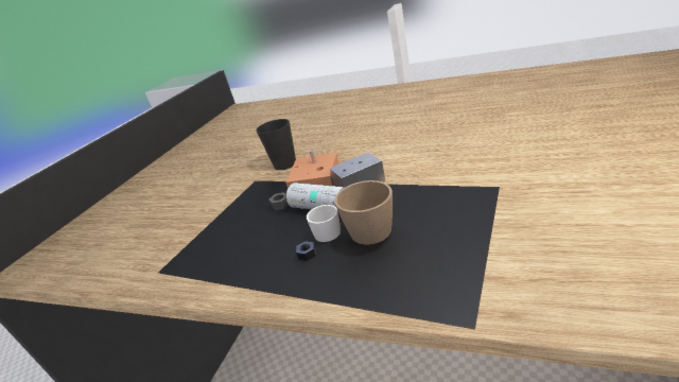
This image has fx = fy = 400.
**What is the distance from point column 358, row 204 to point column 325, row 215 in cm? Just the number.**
7

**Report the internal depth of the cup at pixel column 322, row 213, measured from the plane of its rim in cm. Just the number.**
4

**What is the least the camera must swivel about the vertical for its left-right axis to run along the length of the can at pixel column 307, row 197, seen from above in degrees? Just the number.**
29

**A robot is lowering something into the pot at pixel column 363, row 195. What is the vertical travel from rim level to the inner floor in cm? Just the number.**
7

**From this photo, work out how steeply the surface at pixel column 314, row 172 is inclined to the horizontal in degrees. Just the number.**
3

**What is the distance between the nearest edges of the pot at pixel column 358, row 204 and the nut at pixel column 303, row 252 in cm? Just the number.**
6

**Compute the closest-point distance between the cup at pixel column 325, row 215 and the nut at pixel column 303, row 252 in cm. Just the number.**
2

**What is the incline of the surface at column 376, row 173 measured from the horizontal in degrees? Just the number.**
90

